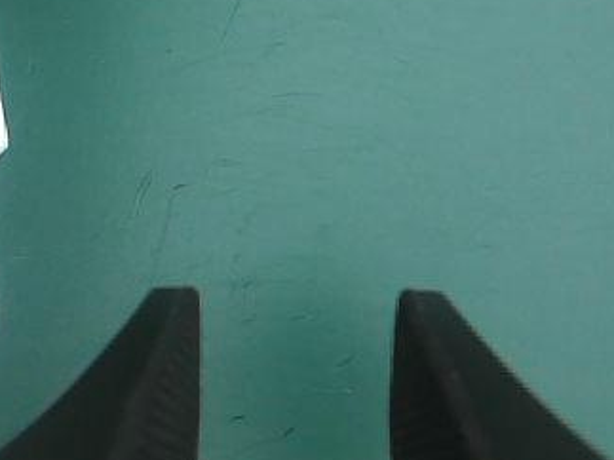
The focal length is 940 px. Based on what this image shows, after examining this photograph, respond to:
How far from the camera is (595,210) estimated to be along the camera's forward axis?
1.195 ft

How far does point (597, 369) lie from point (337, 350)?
0.313ft

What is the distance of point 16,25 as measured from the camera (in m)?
0.371

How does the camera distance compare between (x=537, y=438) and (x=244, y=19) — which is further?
(x=244, y=19)

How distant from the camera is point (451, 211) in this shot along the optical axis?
14.37 inches

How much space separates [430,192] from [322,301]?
0.059m

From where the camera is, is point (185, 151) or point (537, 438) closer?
point (537, 438)

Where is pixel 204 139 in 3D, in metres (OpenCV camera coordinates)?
(-0.040, -0.035, 0.367)

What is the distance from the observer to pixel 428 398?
100 millimetres

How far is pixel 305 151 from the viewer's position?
0.367m

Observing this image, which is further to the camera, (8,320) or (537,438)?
(8,320)

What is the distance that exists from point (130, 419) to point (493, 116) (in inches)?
11.80

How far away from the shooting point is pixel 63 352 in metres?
0.361

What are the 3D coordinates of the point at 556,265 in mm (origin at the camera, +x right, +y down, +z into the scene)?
(94, 13, 363)

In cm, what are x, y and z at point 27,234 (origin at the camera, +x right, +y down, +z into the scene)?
(-10.8, 0.2, 36.4)

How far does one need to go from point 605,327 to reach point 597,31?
115mm

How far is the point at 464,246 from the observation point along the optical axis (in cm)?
36.4

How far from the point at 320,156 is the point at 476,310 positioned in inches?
3.25

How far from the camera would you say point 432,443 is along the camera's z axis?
0.099m

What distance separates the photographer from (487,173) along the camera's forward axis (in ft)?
1.201

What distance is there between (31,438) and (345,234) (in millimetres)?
283
